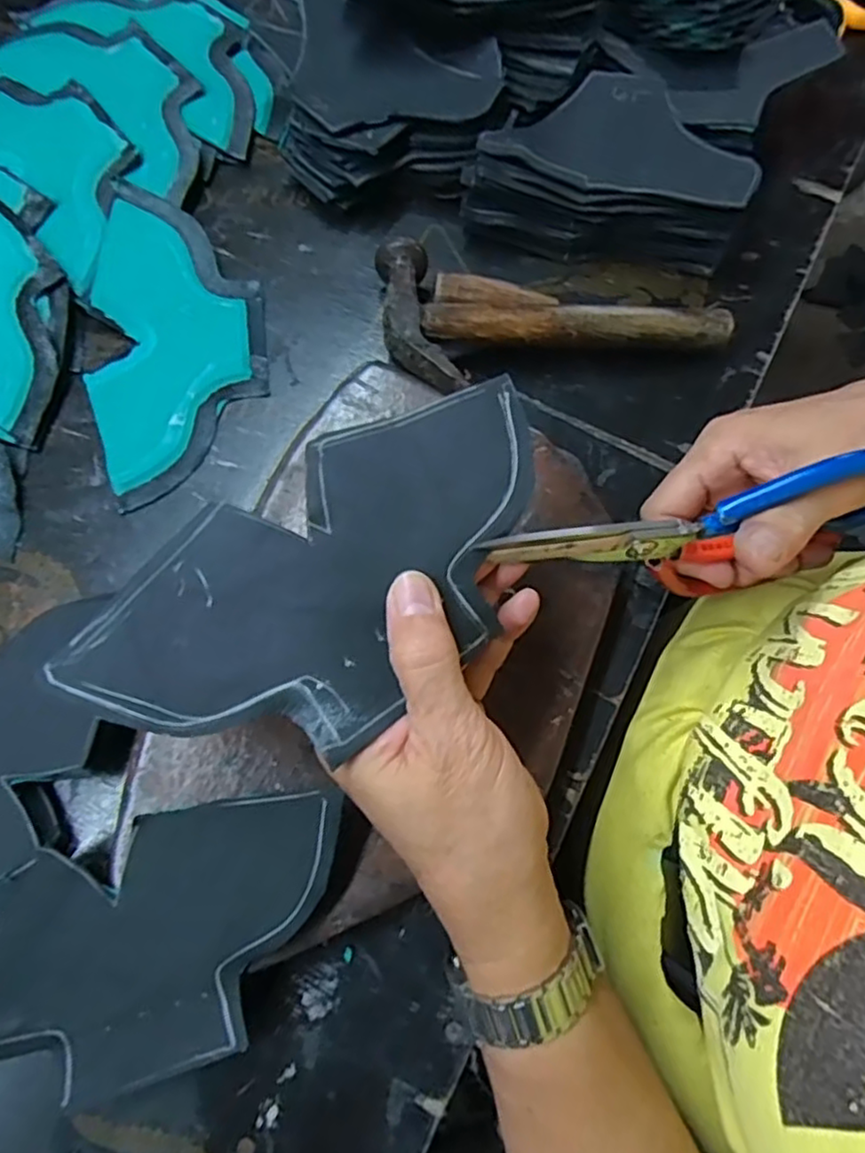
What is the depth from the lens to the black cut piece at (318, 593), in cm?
22.8
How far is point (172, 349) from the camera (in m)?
0.36
